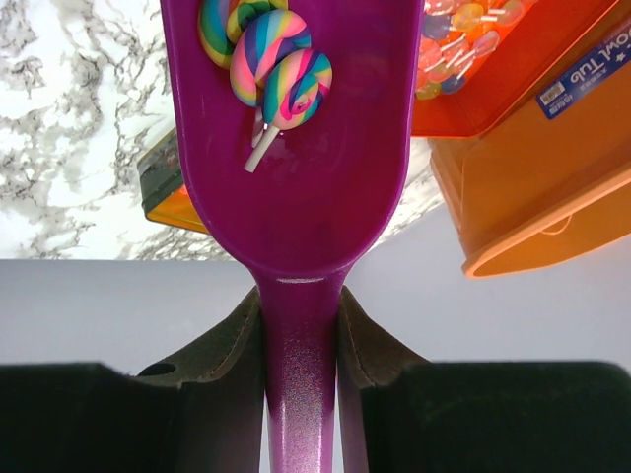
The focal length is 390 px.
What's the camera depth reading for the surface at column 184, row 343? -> 565 millimeters
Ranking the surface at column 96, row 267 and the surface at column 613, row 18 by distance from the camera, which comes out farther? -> The surface at column 96, row 267
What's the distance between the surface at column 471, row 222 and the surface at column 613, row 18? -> 191 millimeters
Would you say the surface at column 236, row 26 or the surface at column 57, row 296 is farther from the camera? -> The surface at column 57, row 296
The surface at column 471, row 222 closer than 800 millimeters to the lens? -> Yes
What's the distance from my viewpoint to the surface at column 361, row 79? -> 102 millimeters
